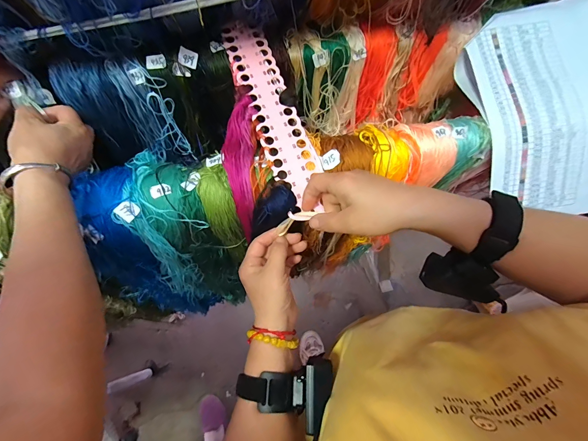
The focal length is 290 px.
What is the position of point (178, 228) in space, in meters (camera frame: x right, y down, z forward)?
(-0.141, 0.009, 0.347)

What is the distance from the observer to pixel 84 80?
0.352 m

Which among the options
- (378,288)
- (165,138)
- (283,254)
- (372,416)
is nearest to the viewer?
(372,416)

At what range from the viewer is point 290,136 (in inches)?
14.08

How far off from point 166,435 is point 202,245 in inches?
41.09

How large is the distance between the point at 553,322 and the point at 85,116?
545mm

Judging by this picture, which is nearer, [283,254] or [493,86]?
[283,254]

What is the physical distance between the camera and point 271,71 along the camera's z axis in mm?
382

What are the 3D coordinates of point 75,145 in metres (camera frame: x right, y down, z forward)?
(-0.253, -0.087, 0.323)

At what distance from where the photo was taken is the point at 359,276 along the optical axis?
4.484ft

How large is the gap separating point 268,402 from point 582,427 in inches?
9.16

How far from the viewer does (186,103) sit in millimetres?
403

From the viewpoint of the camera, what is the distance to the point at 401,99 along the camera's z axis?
19.54 inches

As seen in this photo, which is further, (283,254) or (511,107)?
(511,107)

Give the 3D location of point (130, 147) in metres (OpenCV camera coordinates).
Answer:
(-0.255, -0.115, 0.440)

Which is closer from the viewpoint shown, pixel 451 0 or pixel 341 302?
pixel 451 0

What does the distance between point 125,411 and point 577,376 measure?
130.0cm

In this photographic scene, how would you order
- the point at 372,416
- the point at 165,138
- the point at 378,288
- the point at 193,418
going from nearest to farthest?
the point at 372,416 < the point at 165,138 < the point at 193,418 < the point at 378,288

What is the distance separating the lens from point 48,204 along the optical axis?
26.2 cm

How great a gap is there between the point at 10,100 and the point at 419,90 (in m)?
0.592

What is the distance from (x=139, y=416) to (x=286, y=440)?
1.070 m

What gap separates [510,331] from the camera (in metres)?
0.232

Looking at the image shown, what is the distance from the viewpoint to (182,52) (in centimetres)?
36.4
